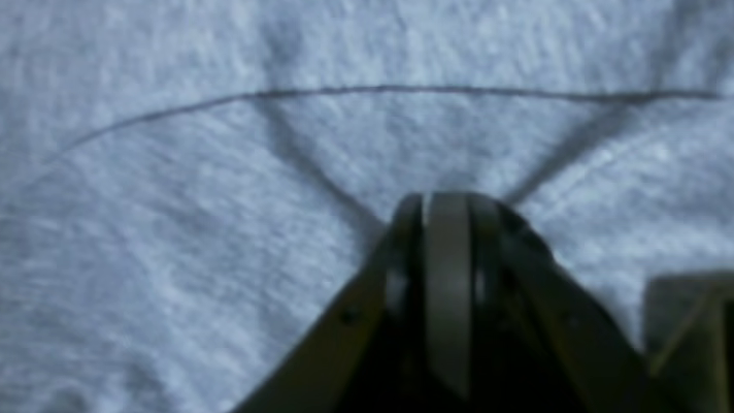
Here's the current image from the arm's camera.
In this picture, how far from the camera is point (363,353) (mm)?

76 millimetres

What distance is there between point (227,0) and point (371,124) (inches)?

1.8 inches

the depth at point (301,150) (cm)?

13.1 centimetres

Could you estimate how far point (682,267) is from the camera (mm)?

90 millimetres

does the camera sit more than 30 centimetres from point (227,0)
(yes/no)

no

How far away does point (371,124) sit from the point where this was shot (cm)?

12.3 centimetres

